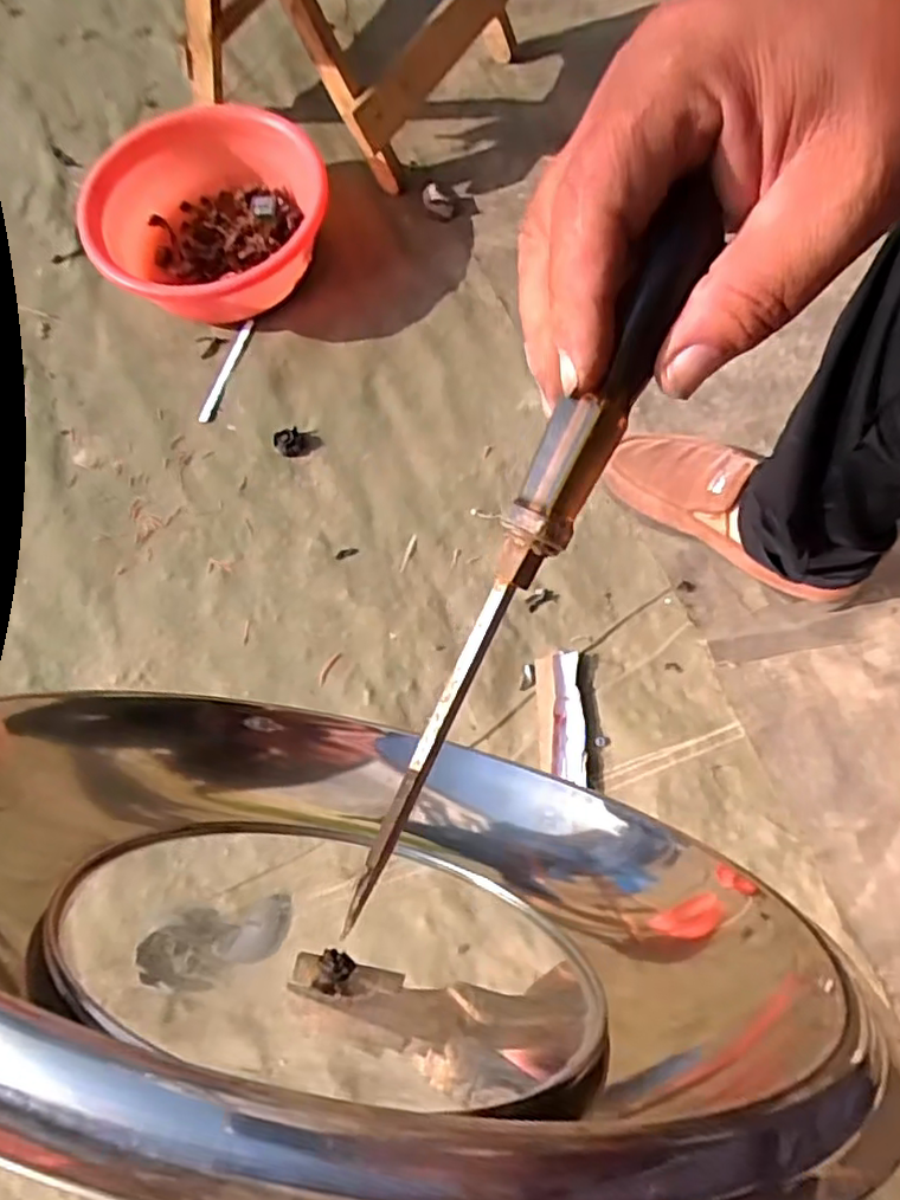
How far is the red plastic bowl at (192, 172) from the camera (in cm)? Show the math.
Endpoints: (76, 211), (326, 211)
Real span ≈ 27.5 cm
Apparent span = 326 − 76 = 250 px
Focal length ≈ 750 px
Depth = focal length × real span / apparent span = 750 × 27.5 / 250 = 82.5 cm
